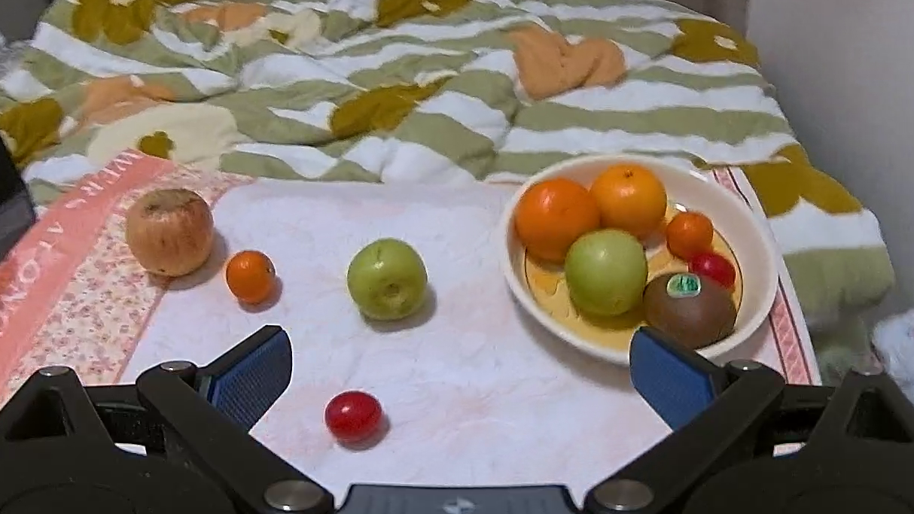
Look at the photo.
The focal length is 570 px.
how wide would u say the green apple at (388, 278) is
[A] 5.1cm
[B] 9.6cm
Answer: A
Please tell me the depth of the green apple at (388, 278) as seen from the camera.
[A] 21.7cm
[B] 35.0cm
Answer: B
